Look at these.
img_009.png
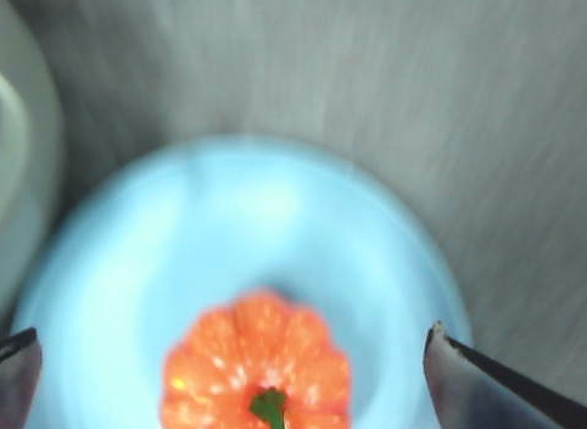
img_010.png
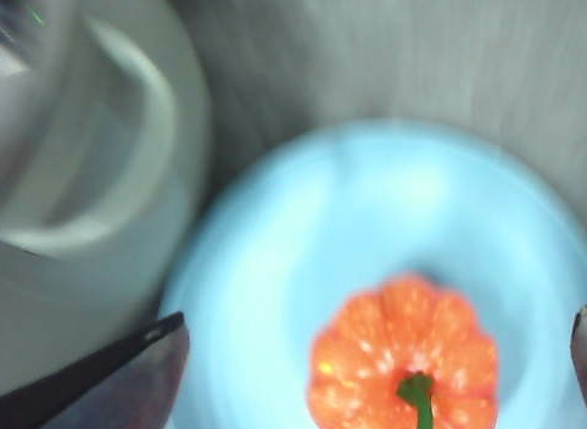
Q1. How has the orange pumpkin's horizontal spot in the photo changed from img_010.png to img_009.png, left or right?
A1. left

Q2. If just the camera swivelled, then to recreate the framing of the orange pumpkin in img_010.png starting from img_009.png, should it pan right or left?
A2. left

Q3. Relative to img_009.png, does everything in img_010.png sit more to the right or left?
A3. right

